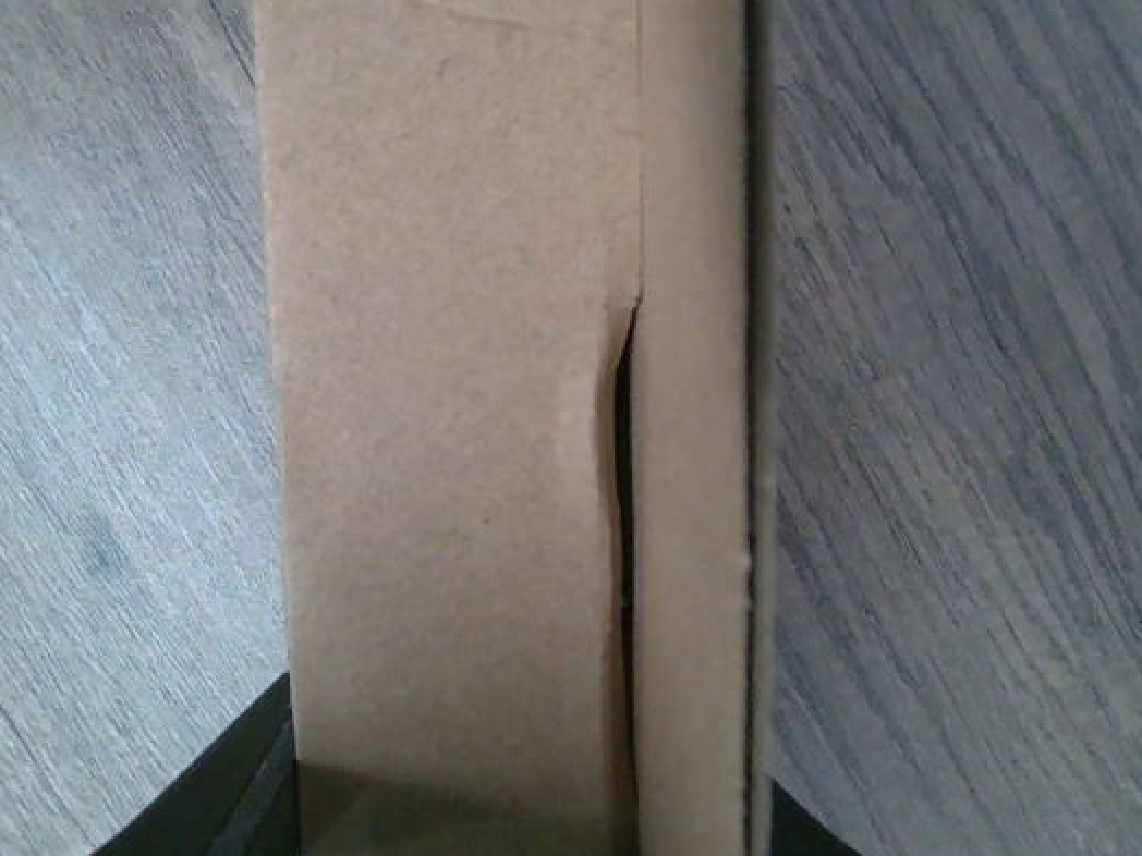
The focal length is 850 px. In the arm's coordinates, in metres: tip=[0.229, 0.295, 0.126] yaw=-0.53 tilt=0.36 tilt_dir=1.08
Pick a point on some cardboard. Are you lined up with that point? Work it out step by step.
Cardboard: pixel (504, 116)
Where the gripper would land: (474, 718)
Error right in the picture ~ 0.002 m
Error up in the picture ~ 0.059 m
Picture right, in the arm's axes = (cos(yaw), sin(yaw)) = (cos(-0.53), sin(-0.53)) = (0.863, -0.506)
Picture up, in the arm's axes = (-sin(yaw), cos(yaw)) = (0.506, 0.863)
Move = error right * picture right + error up * picture up = 0.002 * (0.863, -0.506) + 0.059 * (0.506, 0.863) = (0.032, 0.050) m
New position = tip + move = (0.229, 0.295) + (0.032, 0.050) = (0.261, 0.345) m
Distance to move = sqrt(0.032**2 + 0.050**2) = 0.059 m
Lined up (within 0.02 m)? 0.059 >= 0.02, so no
